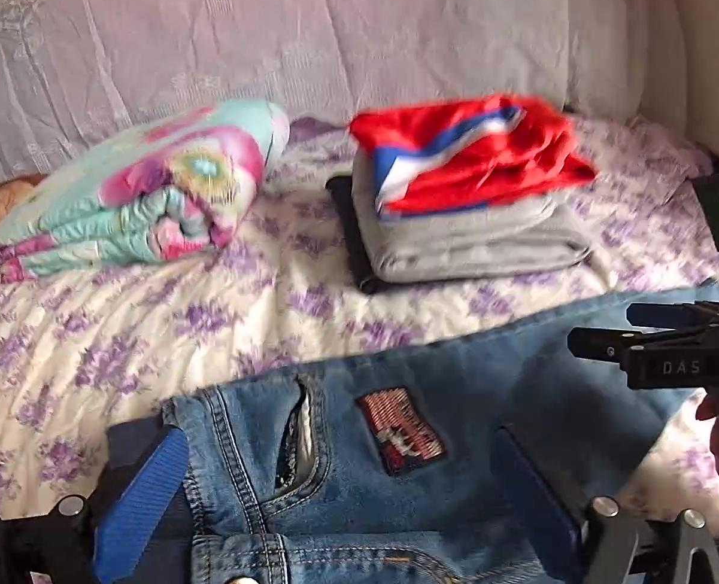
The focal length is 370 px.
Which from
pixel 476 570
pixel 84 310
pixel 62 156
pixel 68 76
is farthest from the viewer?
pixel 62 156

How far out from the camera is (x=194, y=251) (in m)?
0.368

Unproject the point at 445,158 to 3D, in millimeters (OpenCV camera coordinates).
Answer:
(86, -134, 345)

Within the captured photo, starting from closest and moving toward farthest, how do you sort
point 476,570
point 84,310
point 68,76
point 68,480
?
point 476,570 → point 68,480 → point 84,310 → point 68,76

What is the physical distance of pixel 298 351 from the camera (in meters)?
0.272

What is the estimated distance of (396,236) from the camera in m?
0.305

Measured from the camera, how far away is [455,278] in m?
0.350

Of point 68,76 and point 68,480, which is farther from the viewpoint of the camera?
point 68,76

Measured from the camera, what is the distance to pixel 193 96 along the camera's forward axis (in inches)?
24.67

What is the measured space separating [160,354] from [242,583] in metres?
0.189

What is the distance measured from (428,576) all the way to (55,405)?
11.45 inches

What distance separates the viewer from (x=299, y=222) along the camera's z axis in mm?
447

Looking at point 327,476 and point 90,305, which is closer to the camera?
point 327,476

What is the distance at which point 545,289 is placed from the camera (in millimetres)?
332

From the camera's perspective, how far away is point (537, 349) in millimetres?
255

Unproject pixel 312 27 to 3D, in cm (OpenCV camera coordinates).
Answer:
(-8.0, -51.9, 57.7)

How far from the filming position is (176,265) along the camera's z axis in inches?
14.02

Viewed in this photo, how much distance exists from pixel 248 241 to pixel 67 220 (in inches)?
9.79

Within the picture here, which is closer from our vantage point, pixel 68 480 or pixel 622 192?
pixel 68 480

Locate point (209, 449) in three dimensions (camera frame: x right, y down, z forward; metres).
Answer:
(-0.080, 0.084, 0.173)

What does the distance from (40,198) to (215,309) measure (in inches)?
15.30

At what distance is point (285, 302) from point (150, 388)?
138 mm

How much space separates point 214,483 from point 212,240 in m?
0.282
